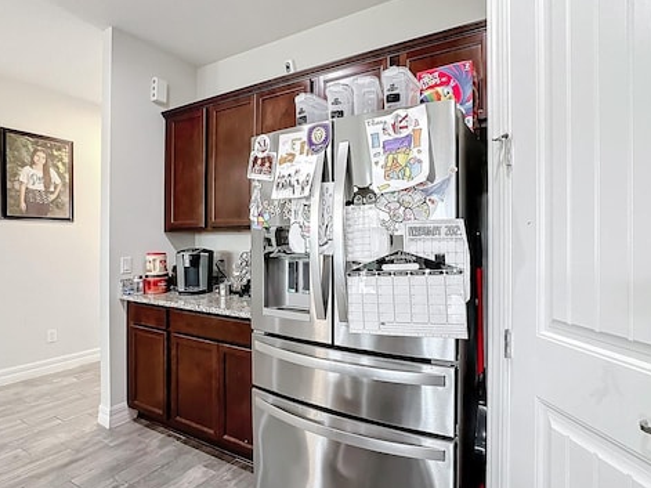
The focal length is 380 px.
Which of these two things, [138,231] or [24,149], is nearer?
[138,231]

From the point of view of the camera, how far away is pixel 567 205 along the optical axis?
3.01 ft

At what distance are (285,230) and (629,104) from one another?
126cm

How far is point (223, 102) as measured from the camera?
9.30 ft

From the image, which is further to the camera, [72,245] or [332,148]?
[72,245]

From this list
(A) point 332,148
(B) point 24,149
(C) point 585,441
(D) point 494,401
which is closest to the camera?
(C) point 585,441

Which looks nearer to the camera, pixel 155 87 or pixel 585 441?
pixel 585 441

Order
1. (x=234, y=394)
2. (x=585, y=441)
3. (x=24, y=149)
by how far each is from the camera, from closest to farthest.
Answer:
1. (x=585, y=441)
2. (x=234, y=394)
3. (x=24, y=149)

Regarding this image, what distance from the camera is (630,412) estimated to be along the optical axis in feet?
2.54

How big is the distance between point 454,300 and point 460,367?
24 cm

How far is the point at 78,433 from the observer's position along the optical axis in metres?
2.70

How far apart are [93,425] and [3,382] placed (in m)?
1.46

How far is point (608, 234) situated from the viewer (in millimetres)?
811

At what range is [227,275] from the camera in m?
3.17

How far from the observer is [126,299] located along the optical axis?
9.28ft

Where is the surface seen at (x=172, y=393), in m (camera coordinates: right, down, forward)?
(-1.03, 1.00, 2.62)

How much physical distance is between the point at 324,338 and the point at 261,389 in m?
0.49

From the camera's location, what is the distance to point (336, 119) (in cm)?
153

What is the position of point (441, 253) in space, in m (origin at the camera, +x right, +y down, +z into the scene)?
(0.40, 0.03, 1.28)

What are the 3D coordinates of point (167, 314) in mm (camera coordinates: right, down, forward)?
(-1062, 475, 2621)

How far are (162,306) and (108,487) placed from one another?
3.38 ft

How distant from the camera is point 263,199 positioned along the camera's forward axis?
1723 mm

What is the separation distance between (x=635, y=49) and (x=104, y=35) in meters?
3.34
